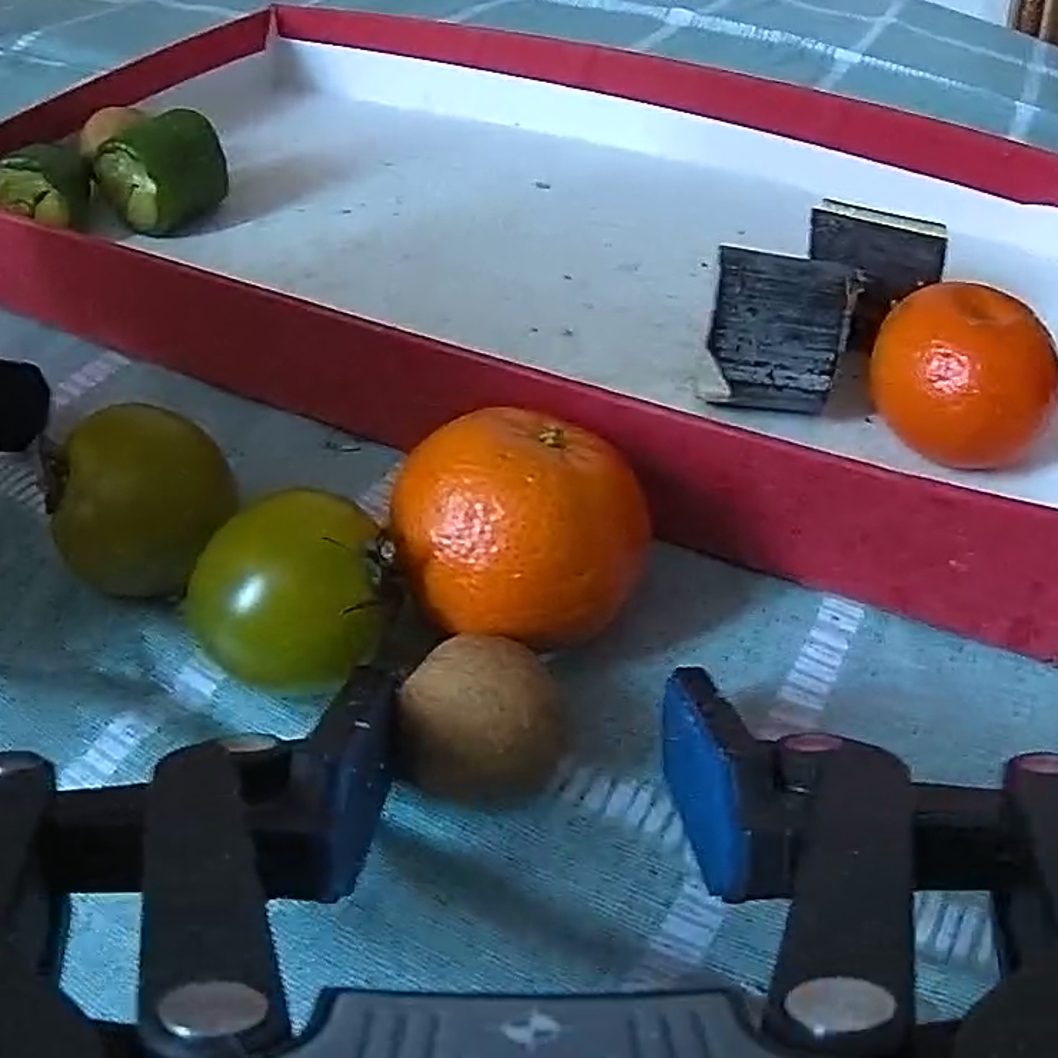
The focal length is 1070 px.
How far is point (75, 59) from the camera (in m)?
0.445
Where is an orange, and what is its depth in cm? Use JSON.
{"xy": [519, 521], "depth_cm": 16.1}
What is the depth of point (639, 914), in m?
0.143
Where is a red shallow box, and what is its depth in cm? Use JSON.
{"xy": [455, 218], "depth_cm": 30.8}
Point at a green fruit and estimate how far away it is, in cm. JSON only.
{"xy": [137, 482], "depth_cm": 17.3}
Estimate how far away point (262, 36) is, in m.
0.387
